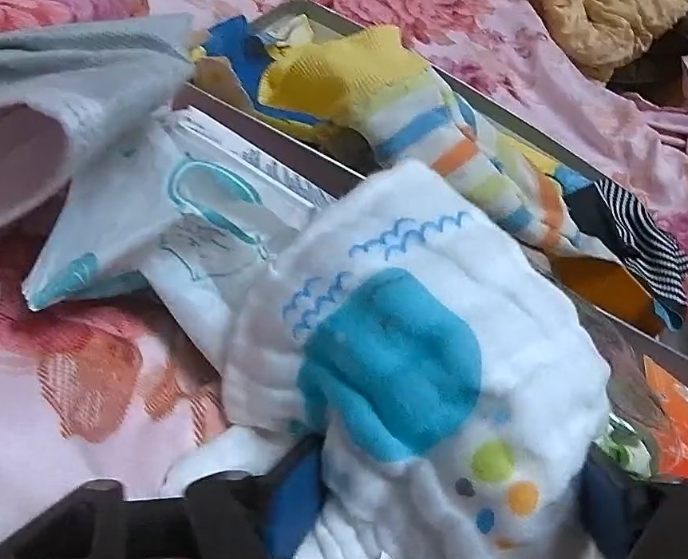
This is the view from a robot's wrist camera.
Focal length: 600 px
Query: If you stretched a string from the printed cloth at (x=420, y=391) straight to pixel (x=406, y=267), how long would it be, in mm? Digits only.
Result: 30
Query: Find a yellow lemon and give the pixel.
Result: no yellow lemon in view
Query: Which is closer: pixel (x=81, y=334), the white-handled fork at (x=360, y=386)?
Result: not in the image
